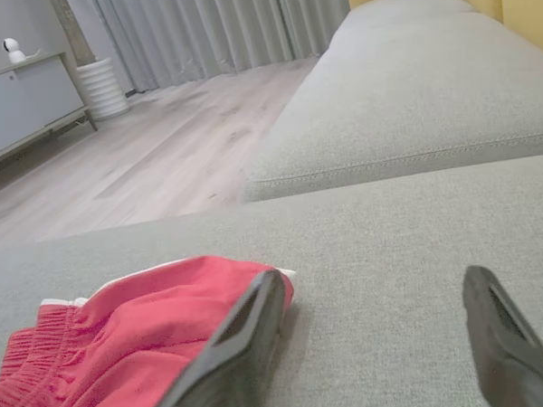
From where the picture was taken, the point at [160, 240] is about 44.8 cm away.
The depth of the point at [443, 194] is 36.3 cm.
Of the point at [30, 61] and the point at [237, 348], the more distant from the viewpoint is the point at [30, 61].
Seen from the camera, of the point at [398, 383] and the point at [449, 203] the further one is the point at [449, 203].
